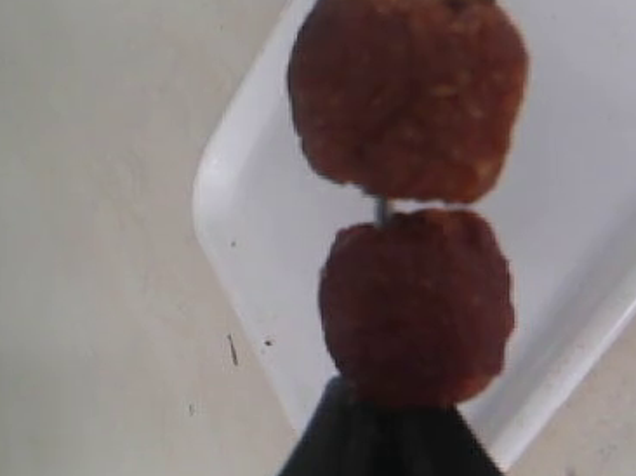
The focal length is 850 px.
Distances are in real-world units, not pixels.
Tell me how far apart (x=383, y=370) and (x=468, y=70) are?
3.6cm

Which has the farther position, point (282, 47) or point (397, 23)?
point (282, 47)

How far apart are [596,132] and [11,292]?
0.39 meters

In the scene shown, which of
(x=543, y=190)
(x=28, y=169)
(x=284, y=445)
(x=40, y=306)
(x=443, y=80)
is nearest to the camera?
(x=443, y=80)

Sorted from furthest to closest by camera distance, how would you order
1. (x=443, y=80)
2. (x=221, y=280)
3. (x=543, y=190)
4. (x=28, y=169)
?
(x=28, y=169), (x=221, y=280), (x=543, y=190), (x=443, y=80)

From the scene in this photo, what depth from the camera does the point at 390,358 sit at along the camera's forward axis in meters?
0.10

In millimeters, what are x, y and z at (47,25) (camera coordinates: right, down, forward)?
(-173, -137, 559)

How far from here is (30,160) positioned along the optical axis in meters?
0.53

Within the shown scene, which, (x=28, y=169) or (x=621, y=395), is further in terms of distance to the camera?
(x=28, y=169)

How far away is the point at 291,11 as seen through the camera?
0.32m

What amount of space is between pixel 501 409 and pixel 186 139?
214 mm

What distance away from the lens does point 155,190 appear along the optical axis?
15.64 inches

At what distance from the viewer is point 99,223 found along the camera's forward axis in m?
0.43

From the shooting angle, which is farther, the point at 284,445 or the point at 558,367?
the point at 284,445

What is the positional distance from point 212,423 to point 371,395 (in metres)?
0.23

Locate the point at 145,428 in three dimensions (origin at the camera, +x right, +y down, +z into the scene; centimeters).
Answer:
(-7.0, 7.7, 36.0)

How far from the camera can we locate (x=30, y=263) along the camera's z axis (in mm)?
492

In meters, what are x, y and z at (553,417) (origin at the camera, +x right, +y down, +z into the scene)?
(0.057, 0.044, 0.209)

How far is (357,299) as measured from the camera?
10.0 centimetres

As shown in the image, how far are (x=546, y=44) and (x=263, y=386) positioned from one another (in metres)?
0.15

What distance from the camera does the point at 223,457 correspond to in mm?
313

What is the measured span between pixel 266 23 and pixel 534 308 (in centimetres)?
18.7

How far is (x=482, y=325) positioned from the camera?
0.10m
